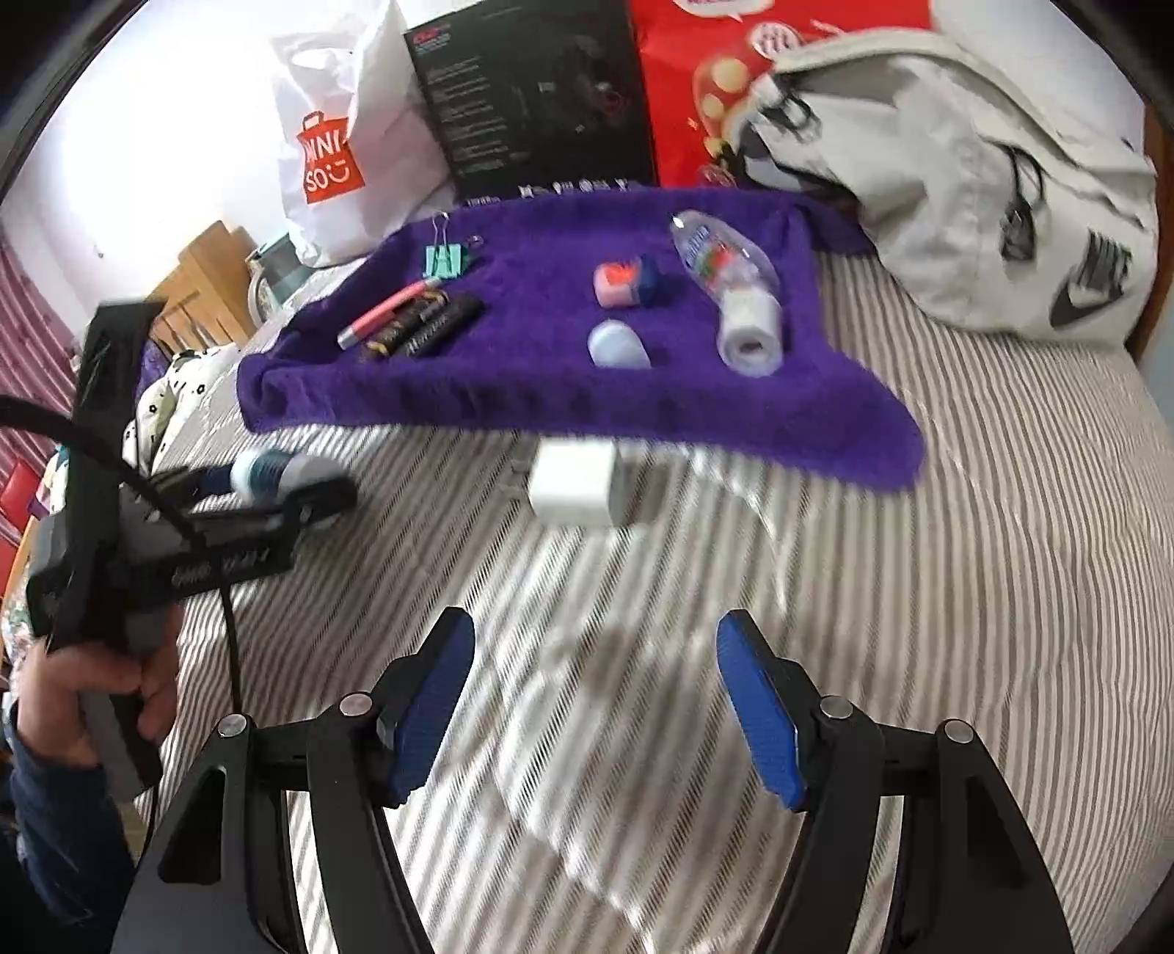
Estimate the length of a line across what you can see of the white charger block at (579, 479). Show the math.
True size ≈ 3.1 cm
Endpoints: (579, 438), (579, 525)
Apparent size = 525 − 438 = 87 px
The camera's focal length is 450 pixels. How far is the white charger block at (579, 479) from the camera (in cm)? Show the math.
Depth = focal length × true size ÷ apparent size = 450 × 3.1 ÷ 87 = 16.0 cm
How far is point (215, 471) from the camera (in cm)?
18.3
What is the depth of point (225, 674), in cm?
16.1
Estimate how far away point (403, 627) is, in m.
0.16
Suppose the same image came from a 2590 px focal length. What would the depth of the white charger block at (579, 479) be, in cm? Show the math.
Depth = focal length × true size ÷ apparent size = 2590 × 3.1 ÷ 87 = 92.3 cm
